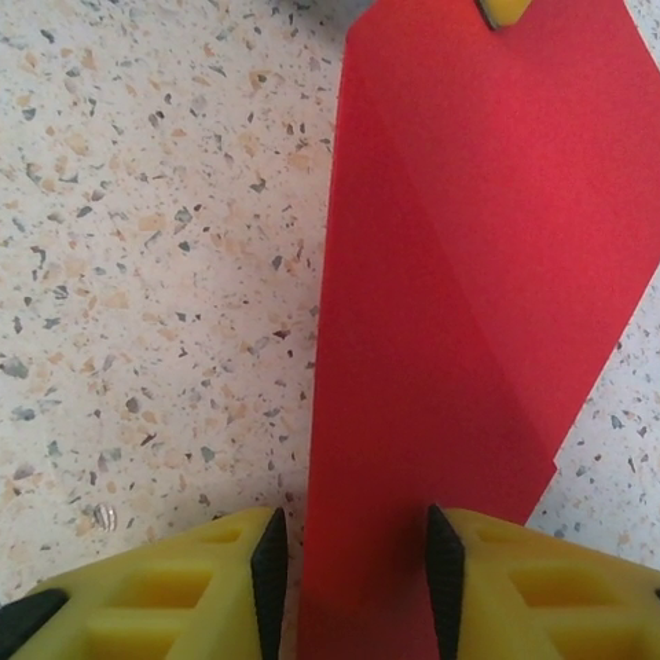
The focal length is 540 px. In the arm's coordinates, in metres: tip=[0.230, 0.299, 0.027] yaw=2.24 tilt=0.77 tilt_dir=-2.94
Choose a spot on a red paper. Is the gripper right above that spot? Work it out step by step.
Red paper: pixel (520, 172)
Going straight down, the gripper lands at: (336, 528)
Error right in the picture ≈ 0.045 m
Error up in the picture ≈ 0.079 m
Picture right, in the arm's axes = (cos(yaw), sin(yaw)) = (cos(2.24), sin(2.24)) = (-0.620, 0.784)
Picture up, in the arm's axes = (-sin(yaw), cos(yaw)) = (-0.784, -0.620)
Move = error right × picture right + error up × picture up = 0.045 × (-0.620, 0.784) + 0.079 × (-0.784, -0.620) = (-0.090, -0.014) m
Target = tip + move = (0.230, 0.299) + (-0.090, -0.014) = (0.140, 0.285) m
Distance to move = √((-0.090)² + (-0.014)²) = 0.091 m
Lined up (within 0.02 m)? 0.091 ≥ 0.02, so no
